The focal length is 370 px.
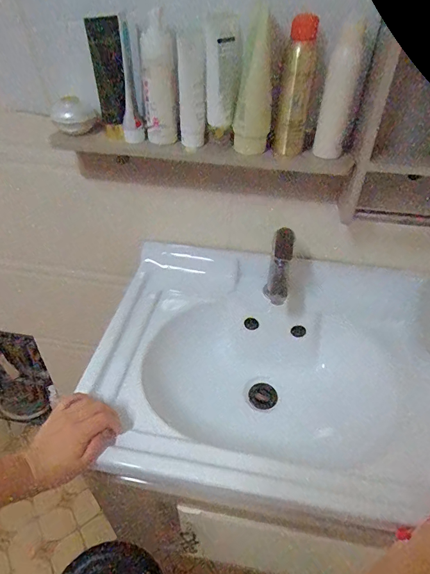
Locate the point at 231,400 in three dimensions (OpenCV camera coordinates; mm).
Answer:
(33, 228, 741)

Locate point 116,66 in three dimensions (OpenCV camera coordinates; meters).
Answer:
(-0.143, -0.320, 0.537)

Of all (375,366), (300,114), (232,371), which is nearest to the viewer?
(300,114)

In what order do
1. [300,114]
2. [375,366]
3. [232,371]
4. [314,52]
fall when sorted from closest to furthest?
[314,52] < [300,114] < [375,366] < [232,371]

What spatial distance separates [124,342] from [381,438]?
47.1cm

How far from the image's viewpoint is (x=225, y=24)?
0.478 m

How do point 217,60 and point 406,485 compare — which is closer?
point 217,60

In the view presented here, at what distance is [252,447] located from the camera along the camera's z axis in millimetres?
702

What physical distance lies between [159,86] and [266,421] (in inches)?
24.27

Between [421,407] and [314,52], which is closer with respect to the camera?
[314,52]

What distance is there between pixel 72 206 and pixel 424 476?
29.46 inches

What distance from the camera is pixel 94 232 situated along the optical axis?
75.2 cm

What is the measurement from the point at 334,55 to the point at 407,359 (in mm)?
496

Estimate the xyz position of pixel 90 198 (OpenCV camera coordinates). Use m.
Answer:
(-0.235, -0.165, 0.692)

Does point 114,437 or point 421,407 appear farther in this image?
point 421,407

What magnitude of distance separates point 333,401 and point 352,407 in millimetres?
35

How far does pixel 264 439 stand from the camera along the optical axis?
0.714 m

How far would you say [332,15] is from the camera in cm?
46.3

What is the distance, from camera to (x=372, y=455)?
2.046 feet

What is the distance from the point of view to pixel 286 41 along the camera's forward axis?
48.5cm

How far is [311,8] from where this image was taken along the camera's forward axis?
18.11 inches

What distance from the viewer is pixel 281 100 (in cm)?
53.3

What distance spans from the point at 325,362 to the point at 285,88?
49.1cm
